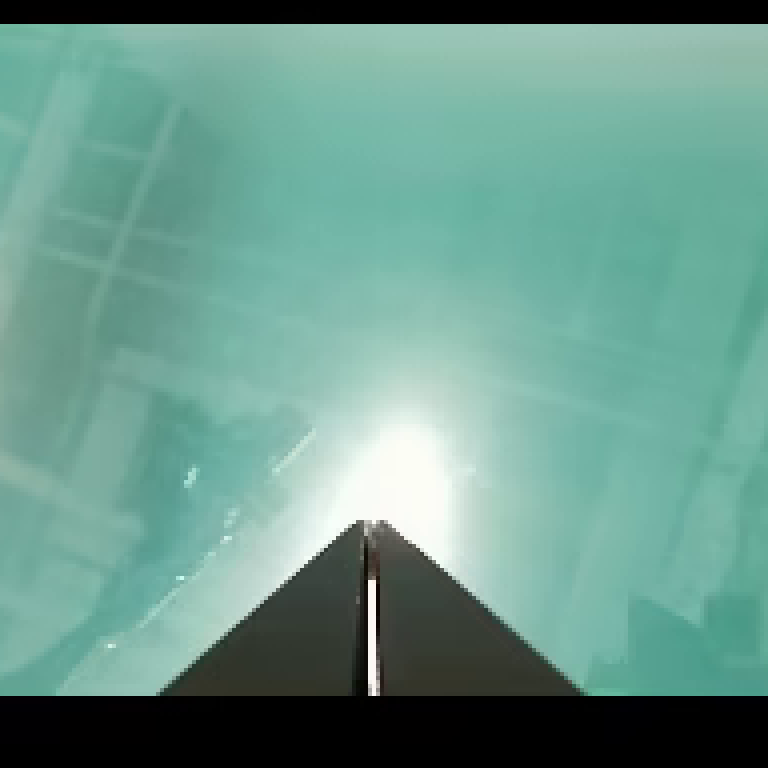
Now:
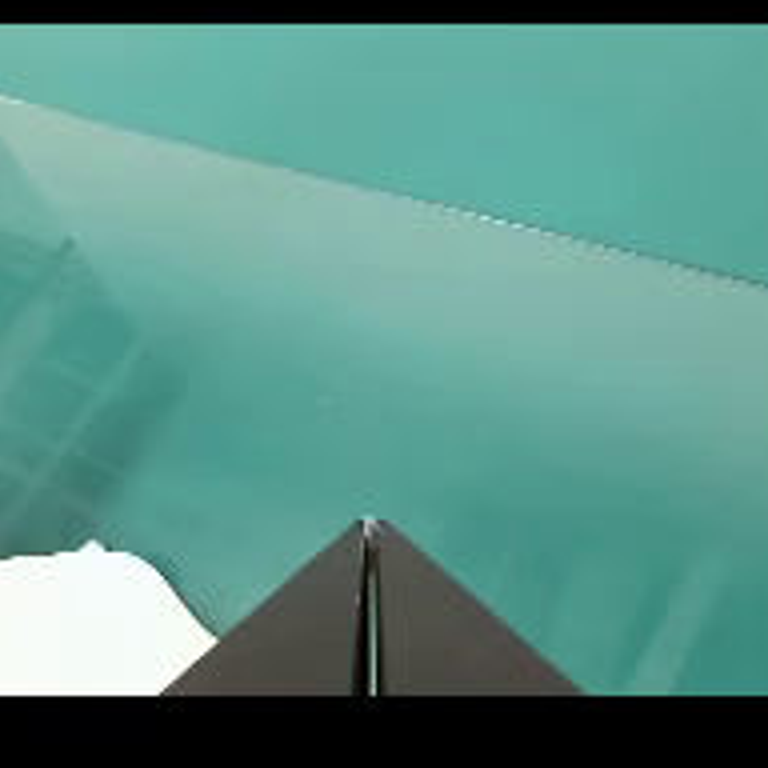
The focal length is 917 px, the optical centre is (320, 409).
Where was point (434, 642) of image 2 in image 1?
on the gripper
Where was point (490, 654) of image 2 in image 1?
on the gripper
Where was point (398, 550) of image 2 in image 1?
on the gripper
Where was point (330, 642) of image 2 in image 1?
on the gripper
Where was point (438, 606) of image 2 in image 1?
on the gripper
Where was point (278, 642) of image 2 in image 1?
on the gripper
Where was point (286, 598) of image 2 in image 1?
on the gripper
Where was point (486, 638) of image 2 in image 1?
on the gripper
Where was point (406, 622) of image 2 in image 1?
on the gripper
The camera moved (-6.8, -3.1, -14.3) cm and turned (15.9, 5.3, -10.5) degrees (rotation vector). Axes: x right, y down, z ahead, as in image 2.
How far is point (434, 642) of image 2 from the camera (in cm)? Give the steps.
Same point in image 1: it moves with the camera, so can't triangulate
Depth ≈ 11.7 cm
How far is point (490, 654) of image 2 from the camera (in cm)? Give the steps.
Same point in image 1: it moves with the camera, so can't triangulate
Depth ≈ 11.3 cm
